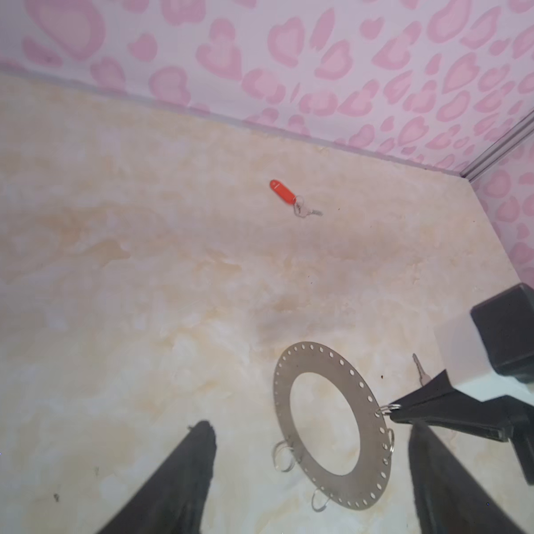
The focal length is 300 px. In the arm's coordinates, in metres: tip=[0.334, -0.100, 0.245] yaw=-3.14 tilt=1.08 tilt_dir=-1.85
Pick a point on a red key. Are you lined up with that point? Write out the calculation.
Red key: pixel (277, 186)
Spot straight below the gripper: (184, 455)
Error right in the picture ≈ 0.071 m
Error up in the picture ≈ 0.341 m
Picture right, in the arm's axes = (cos(yaw), sin(yaw)) = (cos(-3.14), sin(-3.14)) = (-1.000, -0.002)
Picture up, in the arm's axes = (-sin(yaw), cos(yaw)) = (0.002, -1.000)
Move = error right × picture right + error up × picture up = 0.071 × (-1.000, -0.002) + 0.341 × (0.002, -1.000) = (-0.070, -0.341) m
New position = tip + move = (0.334, -0.100) + (-0.070, -0.341) = (0.264, -0.441) m
Distance to move = √((-0.070)² + (-0.341)²) = 0.348 m
Lined up (within 0.02 m)? 0.348 ≥ 0.02, so no
